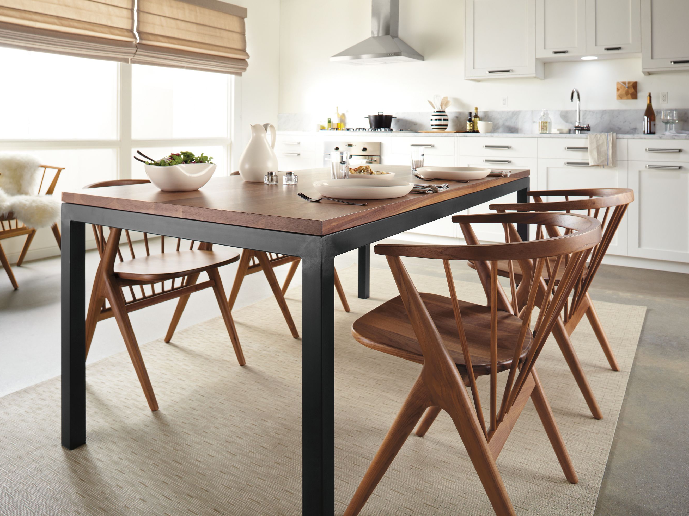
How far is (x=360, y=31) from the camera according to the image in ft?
20.0

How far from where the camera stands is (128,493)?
1552mm

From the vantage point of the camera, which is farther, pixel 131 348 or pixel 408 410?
pixel 131 348

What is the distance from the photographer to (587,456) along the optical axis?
5.84ft

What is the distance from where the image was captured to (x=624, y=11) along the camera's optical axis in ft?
14.4

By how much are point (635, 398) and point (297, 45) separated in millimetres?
5449

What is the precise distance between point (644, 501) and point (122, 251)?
4115 mm

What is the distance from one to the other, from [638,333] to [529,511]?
68.7 inches

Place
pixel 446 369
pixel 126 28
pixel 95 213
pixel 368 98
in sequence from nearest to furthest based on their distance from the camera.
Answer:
pixel 446 369 → pixel 95 213 → pixel 126 28 → pixel 368 98

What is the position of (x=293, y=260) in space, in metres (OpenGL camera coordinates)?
(-0.28, -0.01, -3.15)

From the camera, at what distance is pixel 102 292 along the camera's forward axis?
6.84ft

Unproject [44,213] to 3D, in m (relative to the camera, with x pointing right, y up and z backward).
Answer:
(-1.94, 0.29, -3.66)

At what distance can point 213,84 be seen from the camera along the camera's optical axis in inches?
236

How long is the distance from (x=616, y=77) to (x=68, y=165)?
181 inches

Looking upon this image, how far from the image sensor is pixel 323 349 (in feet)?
4.02

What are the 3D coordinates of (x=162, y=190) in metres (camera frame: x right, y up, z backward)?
(-0.58, 0.21, -1.82)

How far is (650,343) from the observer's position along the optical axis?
277cm

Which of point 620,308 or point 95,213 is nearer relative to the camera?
point 95,213

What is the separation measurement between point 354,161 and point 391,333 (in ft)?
13.9

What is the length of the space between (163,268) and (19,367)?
810 mm

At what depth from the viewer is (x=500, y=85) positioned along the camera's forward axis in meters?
5.33

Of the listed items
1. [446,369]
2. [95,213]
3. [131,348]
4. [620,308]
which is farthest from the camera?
[620,308]

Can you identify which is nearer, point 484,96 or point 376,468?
point 376,468
